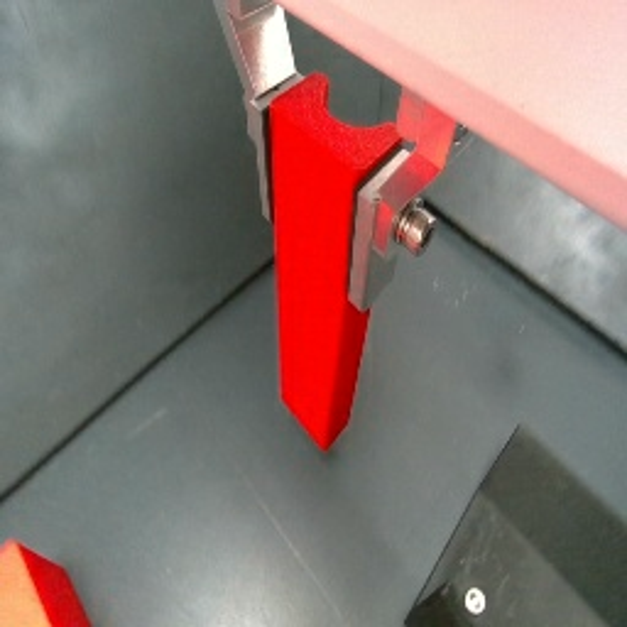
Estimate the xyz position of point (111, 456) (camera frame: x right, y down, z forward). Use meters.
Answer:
(-0.132, 0.073, 0.257)

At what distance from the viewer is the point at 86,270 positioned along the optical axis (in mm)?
259

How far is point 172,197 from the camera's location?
286mm

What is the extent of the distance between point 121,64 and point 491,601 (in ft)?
1.137

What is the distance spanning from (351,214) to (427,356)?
7.78 inches

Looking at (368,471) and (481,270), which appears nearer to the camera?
(368,471)

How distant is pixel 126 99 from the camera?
26.7 centimetres

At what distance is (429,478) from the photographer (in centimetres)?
25.0

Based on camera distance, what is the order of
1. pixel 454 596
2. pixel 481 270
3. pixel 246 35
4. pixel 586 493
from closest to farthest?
1. pixel 246 35
2. pixel 454 596
3. pixel 586 493
4. pixel 481 270

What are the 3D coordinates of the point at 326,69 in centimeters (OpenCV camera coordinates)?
(1.9, -17.0, 35.3)

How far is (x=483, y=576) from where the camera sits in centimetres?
21.7

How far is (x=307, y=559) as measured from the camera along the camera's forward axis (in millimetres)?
228

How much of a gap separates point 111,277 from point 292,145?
0.637ft

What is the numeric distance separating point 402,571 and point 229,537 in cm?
10.6

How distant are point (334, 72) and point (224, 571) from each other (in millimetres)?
323

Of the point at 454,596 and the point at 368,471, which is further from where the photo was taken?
the point at 368,471

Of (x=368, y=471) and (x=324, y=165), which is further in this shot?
(x=368, y=471)

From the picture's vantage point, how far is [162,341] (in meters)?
0.286

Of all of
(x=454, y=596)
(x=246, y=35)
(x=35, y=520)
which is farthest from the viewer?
(x=35, y=520)

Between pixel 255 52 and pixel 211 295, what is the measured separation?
199mm

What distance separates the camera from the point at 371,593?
8.64 inches

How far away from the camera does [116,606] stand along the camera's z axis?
21.7 centimetres

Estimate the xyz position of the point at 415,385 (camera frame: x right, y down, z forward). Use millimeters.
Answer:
(80, 40, 282)
